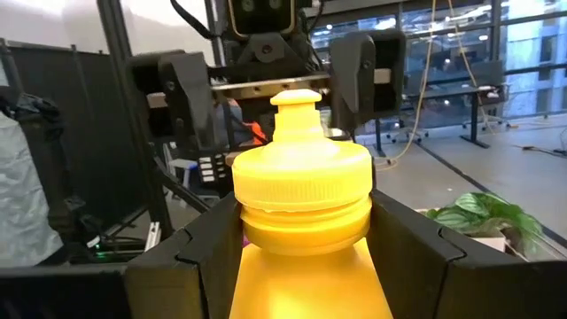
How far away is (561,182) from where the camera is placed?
265.9cm

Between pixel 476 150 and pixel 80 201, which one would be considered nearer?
pixel 80 201

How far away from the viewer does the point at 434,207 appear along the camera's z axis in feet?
8.287

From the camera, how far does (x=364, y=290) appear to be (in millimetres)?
82

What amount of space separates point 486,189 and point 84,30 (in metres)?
4.196

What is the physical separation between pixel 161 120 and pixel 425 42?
468.4 centimetres

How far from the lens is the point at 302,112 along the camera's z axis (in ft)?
0.272

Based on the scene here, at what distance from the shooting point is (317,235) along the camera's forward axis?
0.078m

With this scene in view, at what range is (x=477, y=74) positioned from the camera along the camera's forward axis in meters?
4.003

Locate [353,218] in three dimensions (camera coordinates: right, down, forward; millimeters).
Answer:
(20, 17, 81)

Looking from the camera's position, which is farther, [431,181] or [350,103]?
[431,181]

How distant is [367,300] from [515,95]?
5340mm

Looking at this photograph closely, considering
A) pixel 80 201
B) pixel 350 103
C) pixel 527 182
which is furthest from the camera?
pixel 527 182

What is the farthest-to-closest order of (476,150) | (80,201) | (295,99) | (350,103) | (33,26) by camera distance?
(476,150) > (33,26) > (80,201) > (350,103) > (295,99)

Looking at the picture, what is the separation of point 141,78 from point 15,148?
2557 mm

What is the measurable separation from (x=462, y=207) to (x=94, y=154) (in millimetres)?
3068

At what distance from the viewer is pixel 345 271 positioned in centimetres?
8.4

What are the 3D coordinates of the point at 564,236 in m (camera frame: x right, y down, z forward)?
(1.928, 0.539, 1.944)

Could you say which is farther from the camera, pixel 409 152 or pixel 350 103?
pixel 409 152

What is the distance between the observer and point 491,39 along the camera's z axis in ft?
12.995

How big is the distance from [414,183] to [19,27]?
148.11 inches

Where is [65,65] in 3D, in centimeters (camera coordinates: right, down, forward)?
(-188.0, -79.8, 247.6)

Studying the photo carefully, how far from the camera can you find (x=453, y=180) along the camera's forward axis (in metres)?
3.032
